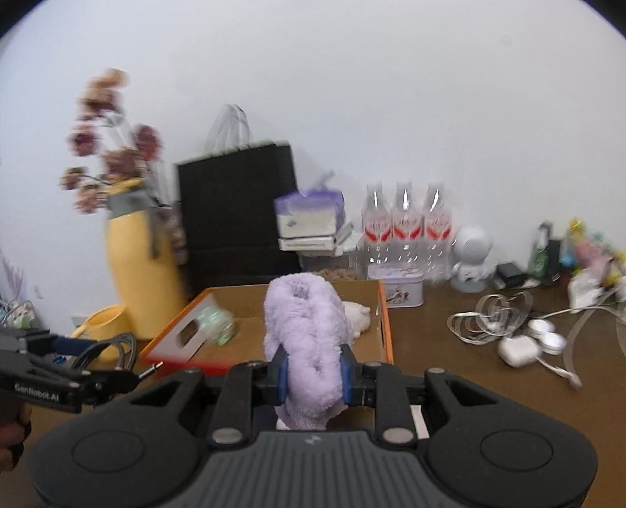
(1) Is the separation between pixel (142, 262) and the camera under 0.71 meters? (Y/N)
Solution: Y.
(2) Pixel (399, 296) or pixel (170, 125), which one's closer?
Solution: Pixel (399, 296).
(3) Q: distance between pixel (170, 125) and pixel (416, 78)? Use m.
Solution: ~0.584 meters.
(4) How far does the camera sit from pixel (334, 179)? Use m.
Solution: ~0.575 meters.
